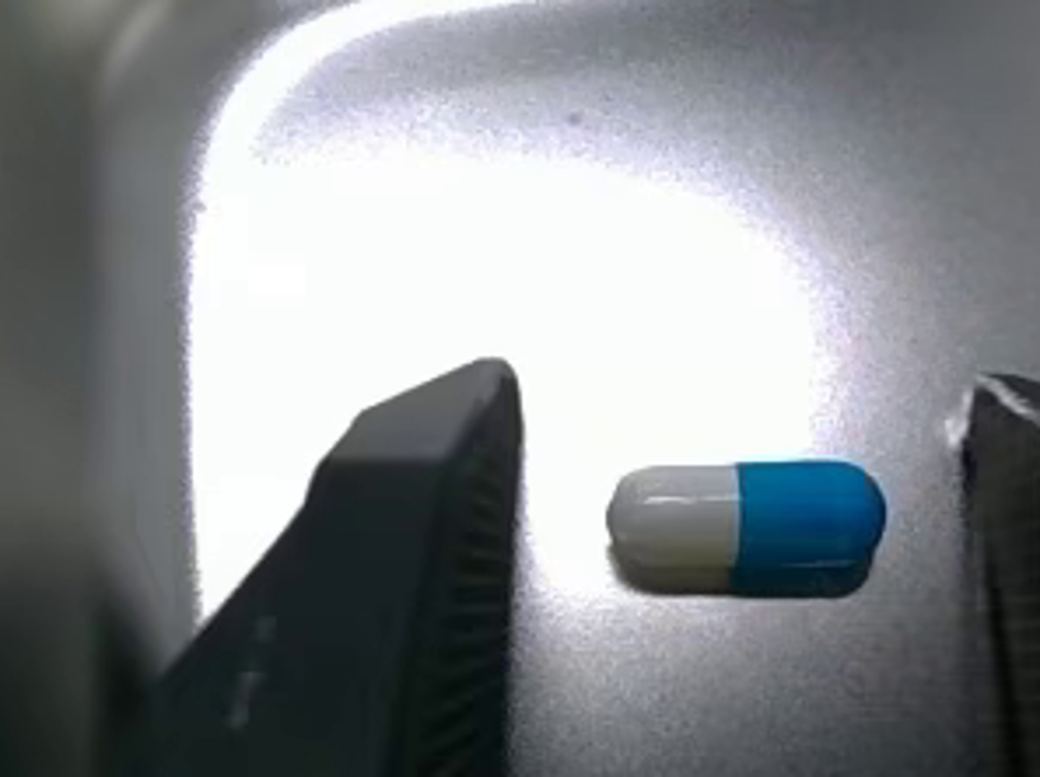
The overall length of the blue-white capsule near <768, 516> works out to 21 millimeters.
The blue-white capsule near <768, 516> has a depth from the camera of 100 millimeters.
